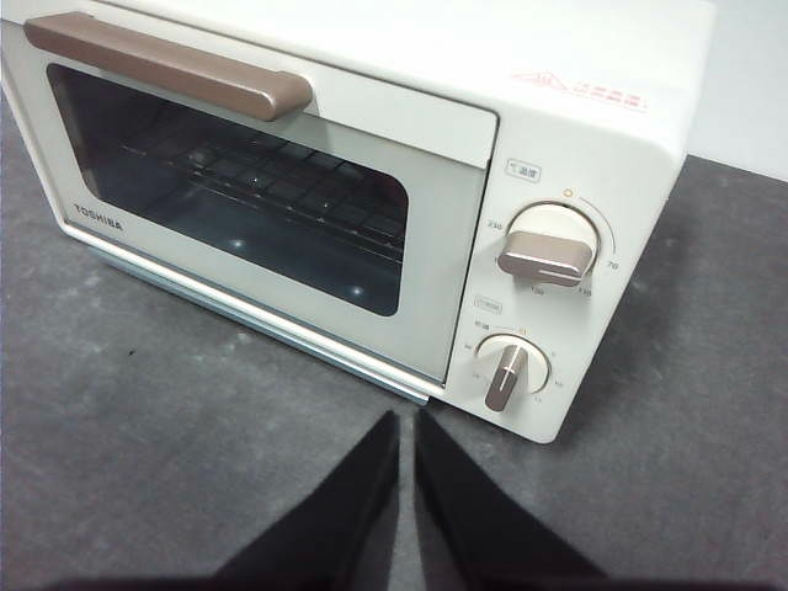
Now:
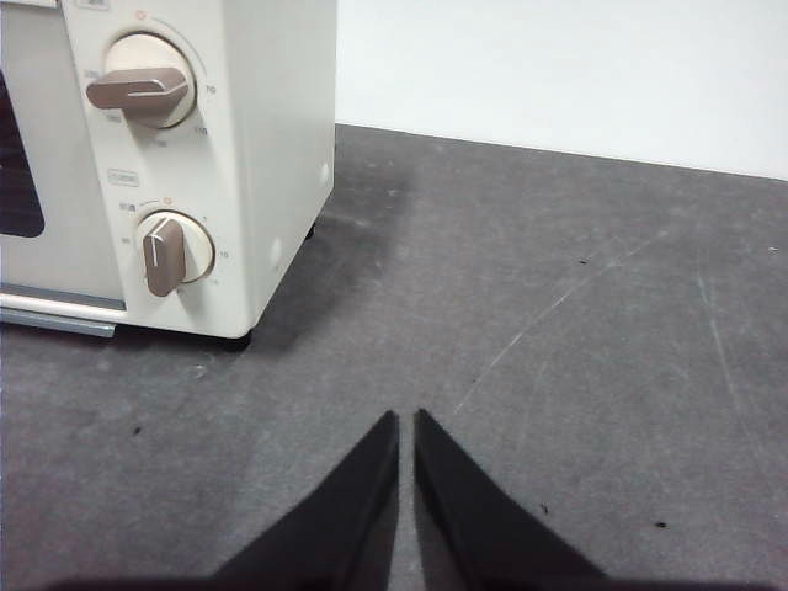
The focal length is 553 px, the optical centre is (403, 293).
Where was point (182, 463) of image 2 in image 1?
hidden
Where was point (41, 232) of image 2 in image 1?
[392, 314]
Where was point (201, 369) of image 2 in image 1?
[490, 449]
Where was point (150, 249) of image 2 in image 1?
[501, 378]
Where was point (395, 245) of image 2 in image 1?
[676, 323]
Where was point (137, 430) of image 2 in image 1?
hidden
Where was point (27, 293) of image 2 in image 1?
[360, 350]
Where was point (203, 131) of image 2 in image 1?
[587, 293]
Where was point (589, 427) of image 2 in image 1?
out of view
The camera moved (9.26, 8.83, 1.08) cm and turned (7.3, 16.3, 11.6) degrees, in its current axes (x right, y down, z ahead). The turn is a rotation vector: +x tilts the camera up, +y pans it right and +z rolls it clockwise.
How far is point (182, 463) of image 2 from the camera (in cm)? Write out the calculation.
In image 1: hidden, so can't triangulate
Depth by eye: about 25.6 cm
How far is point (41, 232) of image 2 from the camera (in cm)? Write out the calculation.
In image 1: (392, 314)
Lens distortion: small
Corrected for the turn = (392, 314) rotated by (-7.3, -16.3, -11.6) degrees = (241, 406)
Disparity in x = 241 - 41 = 200 px
Pixels from centre = 241 - 403 = -162 px
Depth = (focal length * move right - pixels from centre * move ahead) / disparity = (553 * 9.26 - (-162) * 1.08) / 200 = (5120.78 - (-174.96)) / 200 = 5295.74 / 200 = 26.5 cm
